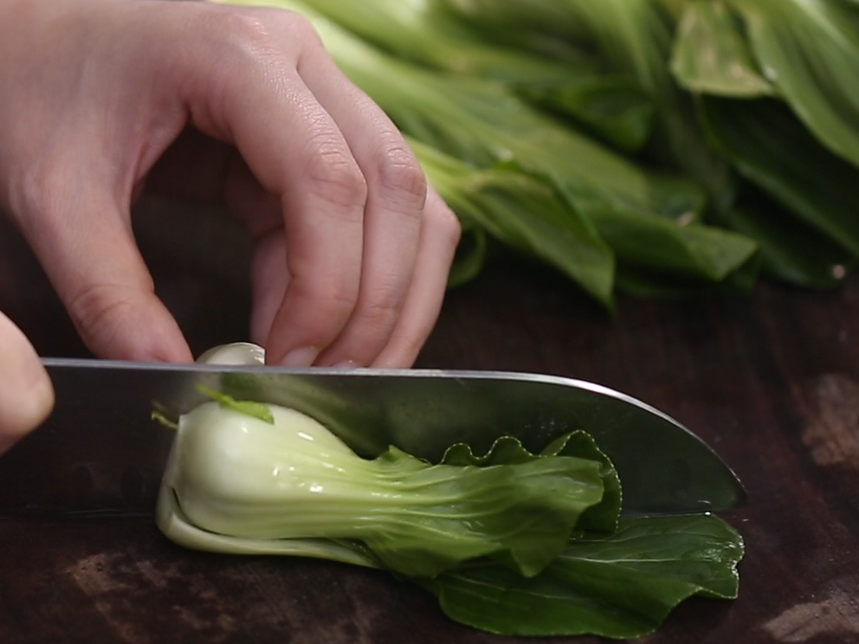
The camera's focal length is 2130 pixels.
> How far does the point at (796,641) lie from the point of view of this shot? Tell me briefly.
Its depth is about 21.3 inches.
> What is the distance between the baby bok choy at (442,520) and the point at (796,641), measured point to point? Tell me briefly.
Roughly 3.7 inches.
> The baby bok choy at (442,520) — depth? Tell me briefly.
21.8 inches from the camera.
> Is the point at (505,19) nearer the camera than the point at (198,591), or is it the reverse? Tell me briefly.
The closer one is the point at (198,591).
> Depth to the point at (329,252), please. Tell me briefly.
About 22.4 inches.
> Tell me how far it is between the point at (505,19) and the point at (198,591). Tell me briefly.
roughly 13.5 inches
